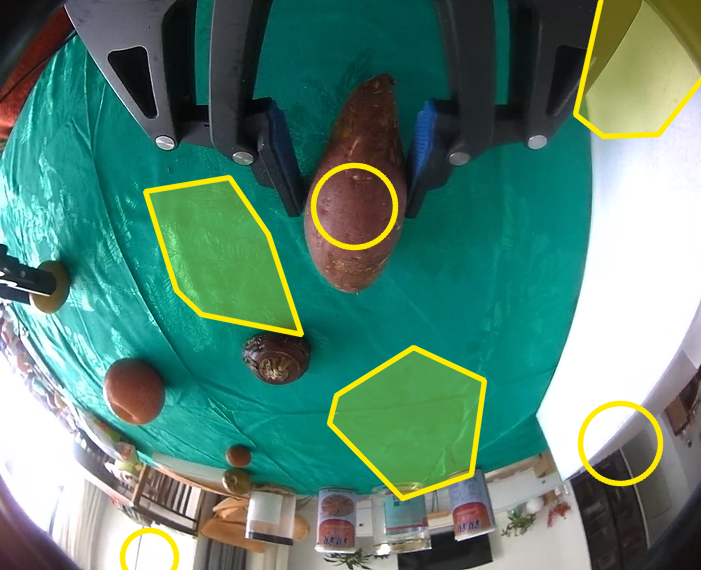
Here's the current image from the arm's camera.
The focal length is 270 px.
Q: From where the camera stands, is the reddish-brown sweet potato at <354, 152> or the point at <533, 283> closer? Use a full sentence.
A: Comparing the reddish-brown sweet potato at <354, 152> and the point at <533, 283>, the smaller distance from the camera belongs to the reddish-brown sweet potato at <354, 152>.
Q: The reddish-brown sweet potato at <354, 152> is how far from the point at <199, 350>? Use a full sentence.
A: Measured point to point, the point at <199, 350> and the reddish-brown sweet potato at <354, 152> are 18.1 centimeters apart.
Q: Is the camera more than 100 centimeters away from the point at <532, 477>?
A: Yes
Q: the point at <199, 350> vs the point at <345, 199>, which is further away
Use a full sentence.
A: Comparing how far the point at <199, 350> and the point at <345, 199> are from the camera, the farther is the point at <199, 350>.
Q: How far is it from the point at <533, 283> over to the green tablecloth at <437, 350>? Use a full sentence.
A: The Euclidean distance from the point at <533, 283> to the green tablecloth at <437, 350> measures 8.0 centimeters.
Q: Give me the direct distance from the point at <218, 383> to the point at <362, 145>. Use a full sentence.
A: A straight line from the point at <218, 383> to the point at <362, 145> would be 21.5 centimeters long.
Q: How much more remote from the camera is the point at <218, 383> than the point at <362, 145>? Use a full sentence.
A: The difference in camera distance, the point at <218, 383> minus the point at <362, 145>, is 11.7 centimeters.
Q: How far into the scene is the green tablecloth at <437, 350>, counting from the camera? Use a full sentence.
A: In camera coordinates, the green tablecloth at <437, 350> has a depth of 17.6 centimeters.
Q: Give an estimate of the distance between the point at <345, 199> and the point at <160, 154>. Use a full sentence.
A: The point at <345, 199> and the point at <160, 154> are 11.1 centimeters apart.
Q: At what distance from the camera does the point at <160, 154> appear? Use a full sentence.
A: From where the picture was taken, the point at <160, 154> is about 10.7 centimeters away.
